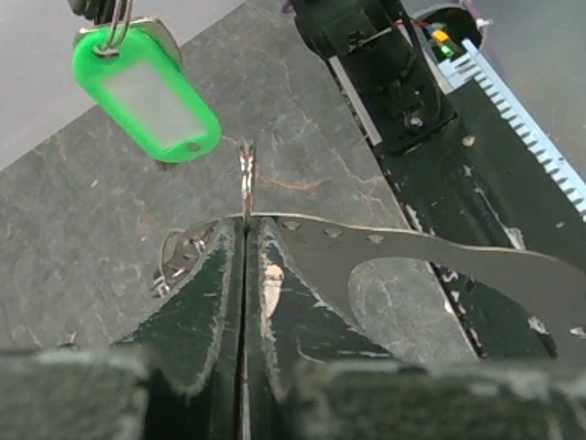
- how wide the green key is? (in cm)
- The width of the green key is 2.1 cm.
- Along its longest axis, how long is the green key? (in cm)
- The longest side of the green key is approximately 4.0 cm.
